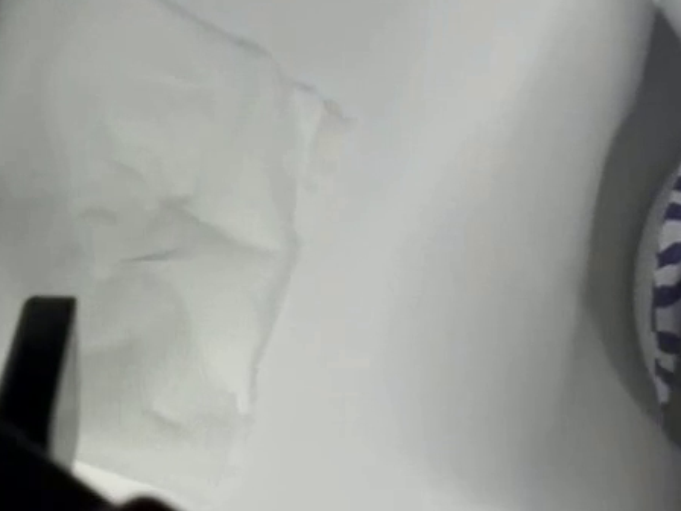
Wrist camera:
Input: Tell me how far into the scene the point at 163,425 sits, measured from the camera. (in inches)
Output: 10.5
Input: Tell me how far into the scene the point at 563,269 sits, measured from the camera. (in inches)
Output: 14.2
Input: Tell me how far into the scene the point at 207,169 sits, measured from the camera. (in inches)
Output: 10.7
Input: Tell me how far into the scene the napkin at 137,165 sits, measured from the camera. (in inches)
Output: 10.2
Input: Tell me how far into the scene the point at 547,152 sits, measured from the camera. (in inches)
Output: 13.9
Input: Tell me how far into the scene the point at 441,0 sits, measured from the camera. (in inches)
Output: 12.7
